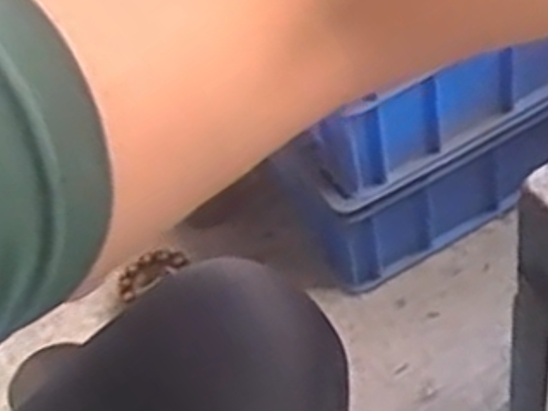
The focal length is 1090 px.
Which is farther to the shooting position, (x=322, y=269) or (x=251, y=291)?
(x=322, y=269)

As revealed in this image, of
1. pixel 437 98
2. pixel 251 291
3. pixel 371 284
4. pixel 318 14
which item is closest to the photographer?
pixel 318 14

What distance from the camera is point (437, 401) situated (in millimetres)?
1089

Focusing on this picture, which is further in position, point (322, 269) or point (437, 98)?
point (322, 269)

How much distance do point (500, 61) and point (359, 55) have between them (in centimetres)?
80.0

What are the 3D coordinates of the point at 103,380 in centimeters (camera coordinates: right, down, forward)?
(-9.1, 9.4, 59.7)

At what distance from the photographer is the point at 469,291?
1.178 meters

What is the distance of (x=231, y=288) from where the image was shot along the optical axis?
604 mm

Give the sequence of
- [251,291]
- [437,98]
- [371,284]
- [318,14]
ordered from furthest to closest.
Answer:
[371,284], [437,98], [251,291], [318,14]

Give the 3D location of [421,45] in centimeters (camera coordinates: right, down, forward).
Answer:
(4.4, -4.8, 32.4)

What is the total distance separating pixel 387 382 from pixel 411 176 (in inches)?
8.32

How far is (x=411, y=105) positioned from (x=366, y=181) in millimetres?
89

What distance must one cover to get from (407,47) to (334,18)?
31mm

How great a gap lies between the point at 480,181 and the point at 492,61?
0.154 m

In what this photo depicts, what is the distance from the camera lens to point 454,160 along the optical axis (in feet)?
3.706

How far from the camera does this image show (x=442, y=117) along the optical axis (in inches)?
42.60

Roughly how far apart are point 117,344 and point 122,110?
0.358 meters

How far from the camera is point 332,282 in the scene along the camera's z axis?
3.911 ft

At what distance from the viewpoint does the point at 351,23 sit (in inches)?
12.05

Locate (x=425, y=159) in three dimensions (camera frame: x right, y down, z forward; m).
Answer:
(0.154, -0.047, 1.105)

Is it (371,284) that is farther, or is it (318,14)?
(371,284)

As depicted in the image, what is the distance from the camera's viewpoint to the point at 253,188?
1227mm

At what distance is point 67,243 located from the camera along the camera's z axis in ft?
0.896
